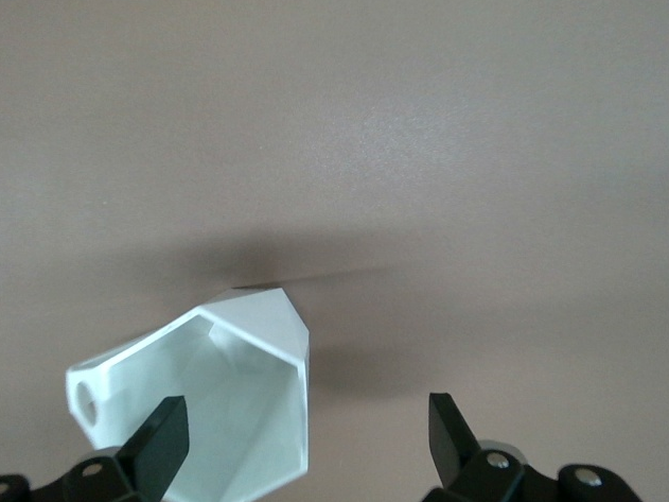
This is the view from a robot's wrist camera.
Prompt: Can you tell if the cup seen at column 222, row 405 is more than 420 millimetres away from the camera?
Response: no

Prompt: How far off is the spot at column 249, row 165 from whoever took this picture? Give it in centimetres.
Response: 24.6 centimetres from the camera.

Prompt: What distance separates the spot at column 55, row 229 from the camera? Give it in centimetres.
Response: Roughly 25.4 centimetres.

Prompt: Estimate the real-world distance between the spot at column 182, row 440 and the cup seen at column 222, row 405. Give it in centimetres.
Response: About 7.7 centimetres, straight-line.

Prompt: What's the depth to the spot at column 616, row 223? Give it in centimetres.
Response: It's 24.5 centimetres away.

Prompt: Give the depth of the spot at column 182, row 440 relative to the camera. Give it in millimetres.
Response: Roughly 145 millimetres from the viewpoint.

